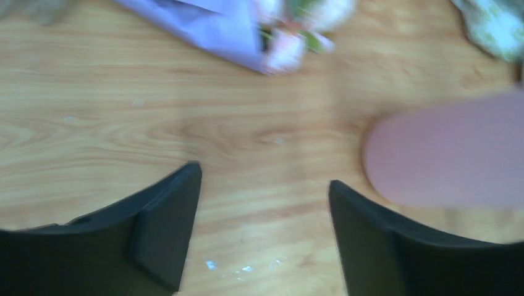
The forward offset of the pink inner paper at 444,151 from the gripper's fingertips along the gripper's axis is 8.3 cm.
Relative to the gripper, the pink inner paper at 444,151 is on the right.
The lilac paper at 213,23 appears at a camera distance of 25.5 cm.
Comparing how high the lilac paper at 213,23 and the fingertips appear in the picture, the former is higher.
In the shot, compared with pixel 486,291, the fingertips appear higher.
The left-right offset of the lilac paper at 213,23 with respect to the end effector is 5.4 cm left.
